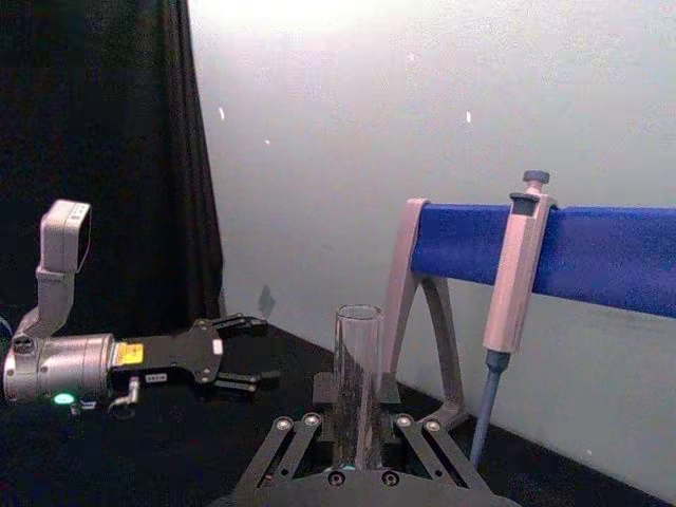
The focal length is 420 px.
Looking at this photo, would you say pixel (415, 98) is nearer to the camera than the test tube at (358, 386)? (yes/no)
No.

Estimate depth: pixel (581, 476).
Approx. 40 cm.

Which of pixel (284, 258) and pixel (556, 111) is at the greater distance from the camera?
Pixel (284, 258).

